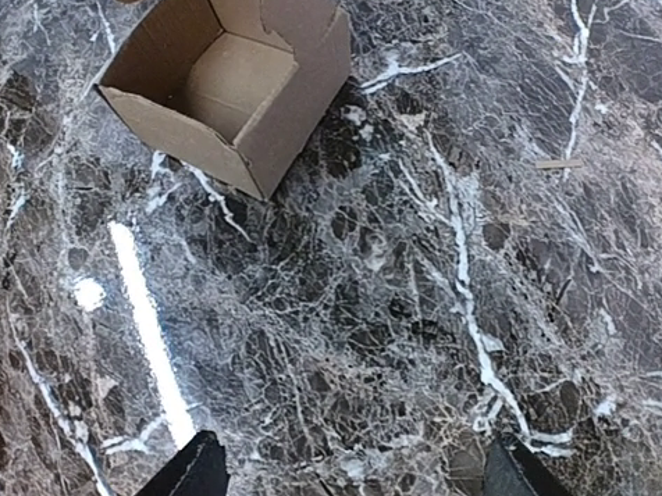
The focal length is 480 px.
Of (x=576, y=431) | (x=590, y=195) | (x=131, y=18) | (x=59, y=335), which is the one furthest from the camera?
(x=131, y=18)

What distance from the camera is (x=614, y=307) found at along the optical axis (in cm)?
23.0

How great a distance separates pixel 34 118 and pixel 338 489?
345 millimetres

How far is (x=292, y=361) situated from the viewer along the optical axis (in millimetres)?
247

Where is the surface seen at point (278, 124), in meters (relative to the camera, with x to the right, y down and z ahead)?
(-0.027, -0.063, 0.237)

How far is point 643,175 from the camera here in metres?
0.25

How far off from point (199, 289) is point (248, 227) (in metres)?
0.05

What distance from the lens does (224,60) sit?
0.30 metres

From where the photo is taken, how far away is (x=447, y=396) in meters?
0.23

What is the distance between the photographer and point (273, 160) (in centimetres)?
25.0

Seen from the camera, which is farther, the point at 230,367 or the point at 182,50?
the point at 182,50

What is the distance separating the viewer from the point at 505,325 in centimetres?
23.7

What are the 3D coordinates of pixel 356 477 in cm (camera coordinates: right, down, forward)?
(1.2, 11.8, 22.6)

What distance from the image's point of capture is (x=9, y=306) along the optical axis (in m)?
0.28

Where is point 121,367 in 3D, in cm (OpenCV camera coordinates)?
(-12.4, 7.2, 25.8)

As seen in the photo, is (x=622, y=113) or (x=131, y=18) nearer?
(x=622, y=113)

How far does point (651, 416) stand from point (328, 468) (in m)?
0.18

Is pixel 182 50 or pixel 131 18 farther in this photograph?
pixel 131 18

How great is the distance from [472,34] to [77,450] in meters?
0.37

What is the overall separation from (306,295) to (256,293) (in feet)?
0.09

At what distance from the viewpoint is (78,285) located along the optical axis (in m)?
0.28

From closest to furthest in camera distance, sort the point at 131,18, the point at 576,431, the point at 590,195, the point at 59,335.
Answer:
the point at 576,431 < the point at 590,195 < the point at 59,335 < the point at 131,18

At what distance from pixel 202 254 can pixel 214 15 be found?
164mm
